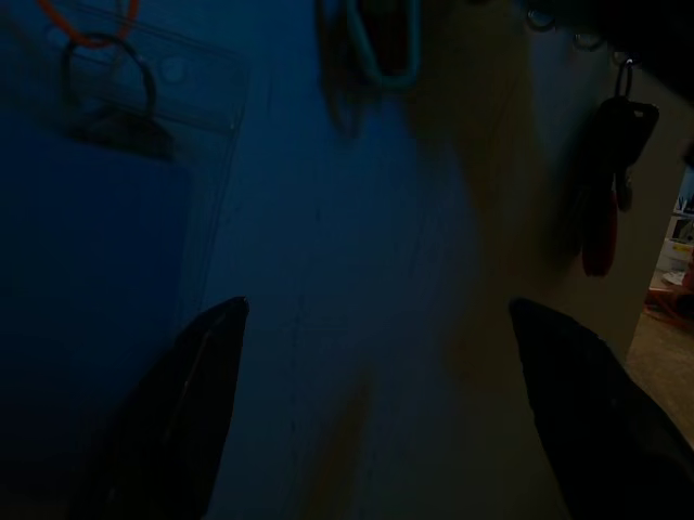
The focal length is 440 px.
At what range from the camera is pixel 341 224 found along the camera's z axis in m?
0.142

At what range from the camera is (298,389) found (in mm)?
149

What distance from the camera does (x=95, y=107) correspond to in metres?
0.086

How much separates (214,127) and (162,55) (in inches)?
0.70

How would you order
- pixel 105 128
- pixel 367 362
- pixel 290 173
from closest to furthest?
pixel 105 128 → pixel 290 173 → pixel 367 362

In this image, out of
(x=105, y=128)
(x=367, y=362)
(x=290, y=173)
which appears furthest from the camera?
(x=367, y=362)

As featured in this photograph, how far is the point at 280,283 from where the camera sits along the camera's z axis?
0.131m

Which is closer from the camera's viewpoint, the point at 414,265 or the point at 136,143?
the point at 136,143

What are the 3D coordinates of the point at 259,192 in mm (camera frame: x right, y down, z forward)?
(-23, -17, 117)

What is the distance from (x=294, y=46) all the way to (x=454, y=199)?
9.1 cm

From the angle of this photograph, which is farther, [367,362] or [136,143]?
[367,362]

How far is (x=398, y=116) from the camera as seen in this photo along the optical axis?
0.145 m

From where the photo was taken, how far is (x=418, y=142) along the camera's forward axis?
6.10 inches

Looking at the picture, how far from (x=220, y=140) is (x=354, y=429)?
12.1 cm

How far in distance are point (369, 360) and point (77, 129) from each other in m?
0.121

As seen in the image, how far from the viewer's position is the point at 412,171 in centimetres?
15.8

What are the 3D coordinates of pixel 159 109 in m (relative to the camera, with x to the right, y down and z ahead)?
(-0.040, -0.031, 0.093)

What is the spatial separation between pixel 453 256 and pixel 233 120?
111mm

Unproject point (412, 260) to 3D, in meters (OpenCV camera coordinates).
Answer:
(0.024, 0.001, 0.170)

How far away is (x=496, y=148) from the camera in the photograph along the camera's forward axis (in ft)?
0.613

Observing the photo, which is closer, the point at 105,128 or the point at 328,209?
the point at 105,128

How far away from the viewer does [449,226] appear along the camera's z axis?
0.179m

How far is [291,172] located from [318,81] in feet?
0.085
